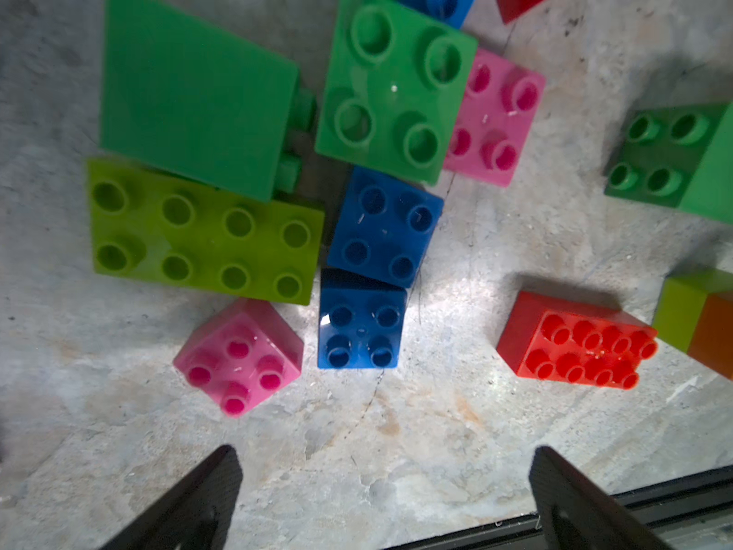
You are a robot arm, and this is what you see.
How much distance separates the camera from the spot at pixel <719, 62> (millimeters)? 116 mm
Camera distance of the spot at pixel <474, 296> (millimeters)? 140 mm
Give me the depth of the spot at pixel <543, 393>. Use millimeters. 168 mm
For the log: distance between the spot at pixel <543, 393> and the spot at pixel <19, 189> (millimeters)? 236 mm
